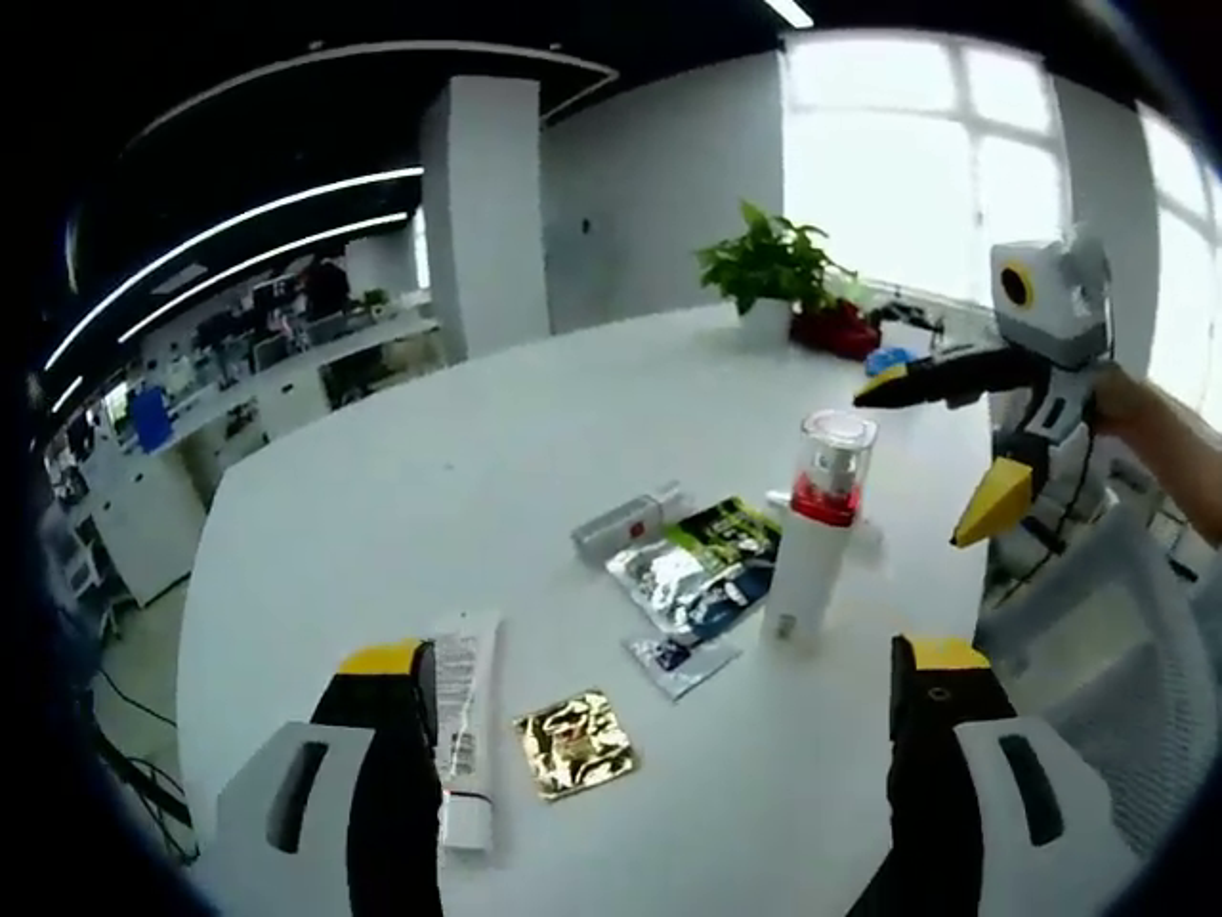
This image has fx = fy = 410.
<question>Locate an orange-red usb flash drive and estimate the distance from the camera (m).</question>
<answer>I'd need a view that shows the orange-red usb flash drive, and this one doesn't.</answer>
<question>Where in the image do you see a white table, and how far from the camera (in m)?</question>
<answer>(382, 516), 0.398 metres</answer>
